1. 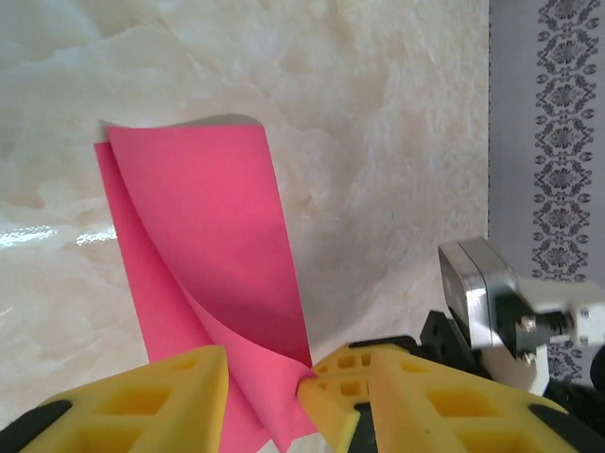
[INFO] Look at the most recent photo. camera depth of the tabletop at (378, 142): 31.0 centimeters.
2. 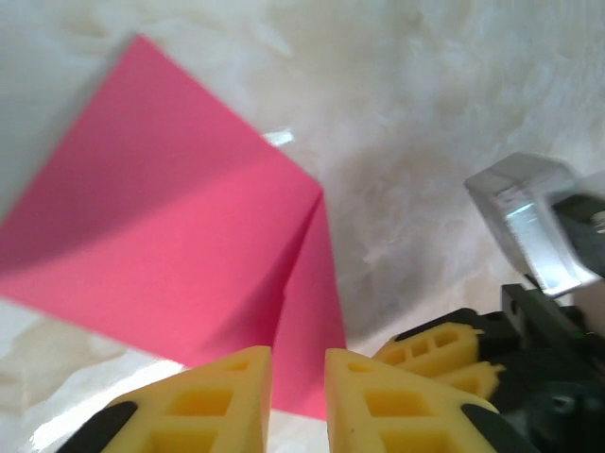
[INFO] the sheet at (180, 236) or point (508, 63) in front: The sheet at (180, 236).
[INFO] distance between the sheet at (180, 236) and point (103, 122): 4.8 centimeters.
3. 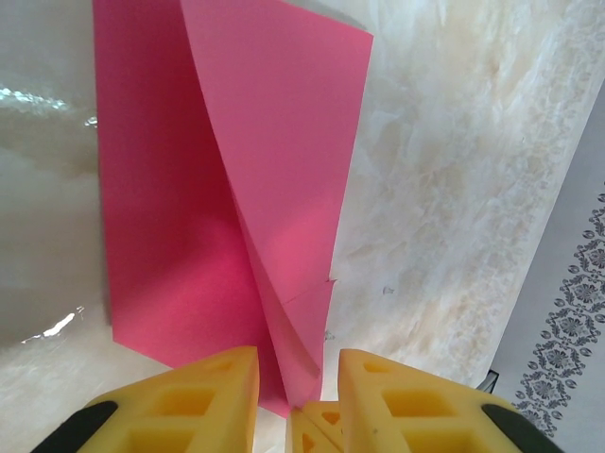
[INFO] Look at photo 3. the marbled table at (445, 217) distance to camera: 25.2 centimeters.
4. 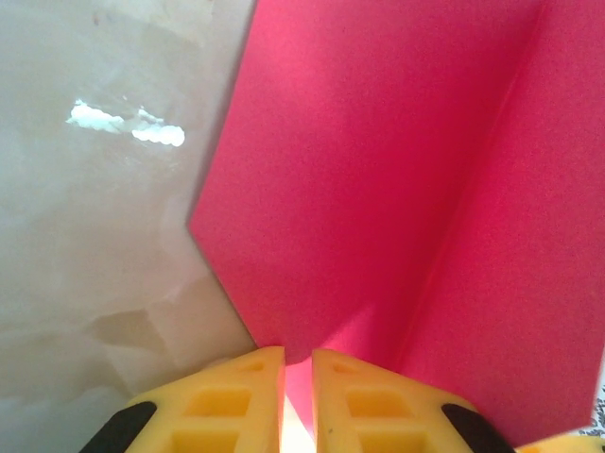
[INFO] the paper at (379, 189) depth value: 8.9 centimeters.
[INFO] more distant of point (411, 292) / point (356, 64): Point (411, 292).
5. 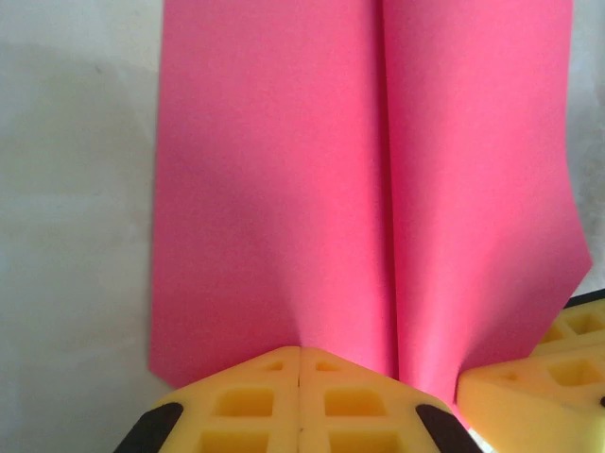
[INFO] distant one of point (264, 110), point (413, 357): Point (413, 357).
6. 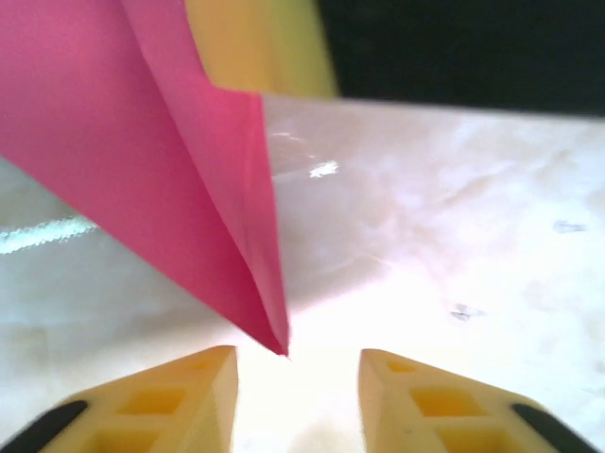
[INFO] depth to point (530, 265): 14.8 centimeters.
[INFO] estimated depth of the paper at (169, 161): 10.7 centimeters.
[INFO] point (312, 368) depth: 13.3 centimeters.
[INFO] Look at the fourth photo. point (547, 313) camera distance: 6.2 centimeters.
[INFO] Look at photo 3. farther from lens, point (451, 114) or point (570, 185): Point (570, 185).
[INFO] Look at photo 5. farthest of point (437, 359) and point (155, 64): Point (437, 359).
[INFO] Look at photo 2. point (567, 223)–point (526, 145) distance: 21.1 centimeters.
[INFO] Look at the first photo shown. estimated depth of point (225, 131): 19.9 centimeters.
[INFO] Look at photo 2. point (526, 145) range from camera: 26.8 centimeters.
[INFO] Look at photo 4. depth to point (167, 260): 6.9 centimeters.
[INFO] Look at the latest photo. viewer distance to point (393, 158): 12.8 centimeters.
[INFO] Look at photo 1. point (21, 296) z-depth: 13.8 centimeters.
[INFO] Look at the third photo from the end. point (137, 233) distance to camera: 6.4 centimeters.
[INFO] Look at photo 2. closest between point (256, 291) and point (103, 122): Point (103, 122).
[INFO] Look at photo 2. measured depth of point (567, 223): 9.2 centimeters.
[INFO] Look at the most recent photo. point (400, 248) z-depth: 13.3 centimeters.
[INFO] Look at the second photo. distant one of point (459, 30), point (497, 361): Point (459, 30).
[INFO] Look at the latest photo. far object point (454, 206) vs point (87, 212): Point (454, 206).
